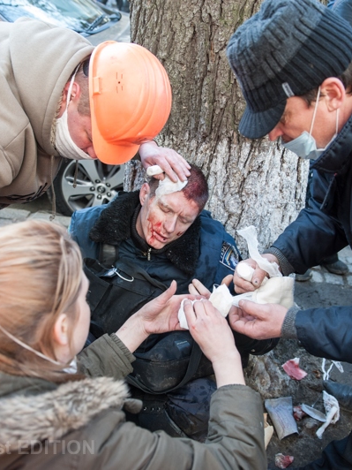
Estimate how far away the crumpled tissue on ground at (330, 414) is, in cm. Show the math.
Edges: (327, 392), (319, 438)
Actual span ≈ 27.5 cm
Span in pixels = √((327 - 319)² + (438 - 392)²) = 47 px
Focal length ≈ 480 px
Depth = focal length · actual span / span in pixels = 480 · 27.5 / 47 = 280.9 cm
